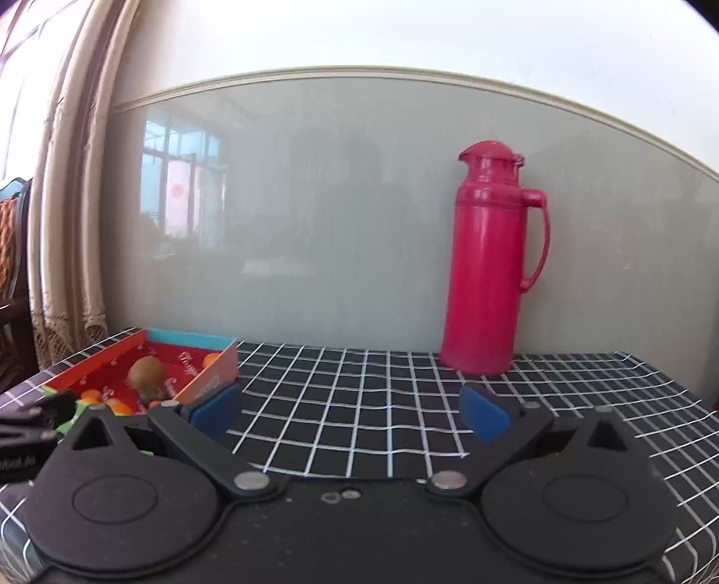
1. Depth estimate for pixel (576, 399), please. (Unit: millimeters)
432 millimeters.
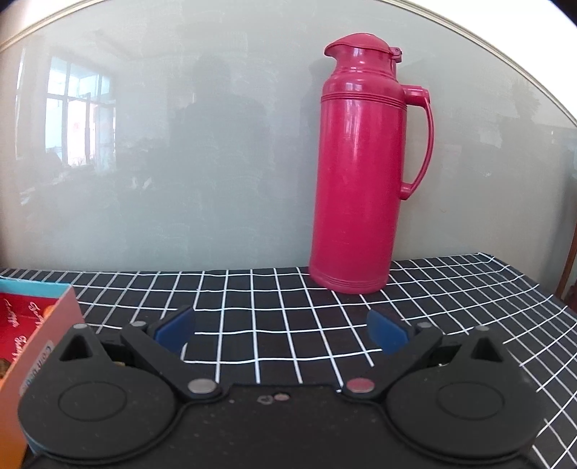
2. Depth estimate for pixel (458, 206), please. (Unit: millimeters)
524 millimeters.
